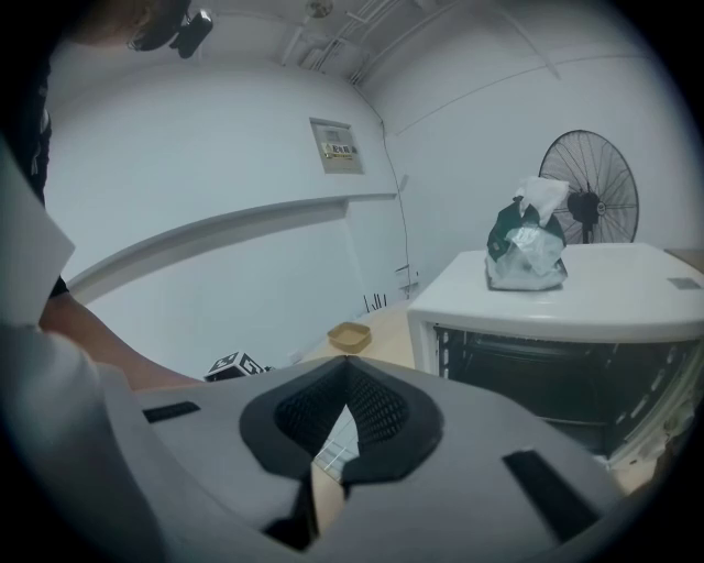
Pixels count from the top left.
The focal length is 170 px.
Operator: In this picture, how far from the camera is the spot at (365, 122)?
1. 1.40 metres
2. 2.55 metres
Robot: 1
Operator: Is the camera more than 0.4 metres away from the spot at (228, 201)?
1. Yes
2. No
Robot: 1
Operator: How far away does the spot at (466, 286) sit from the point where this was shot?
1. 1.85 metres
2. 0.38 metres
3. 0.84 metres
4. 0.17 metres
Robot: 4
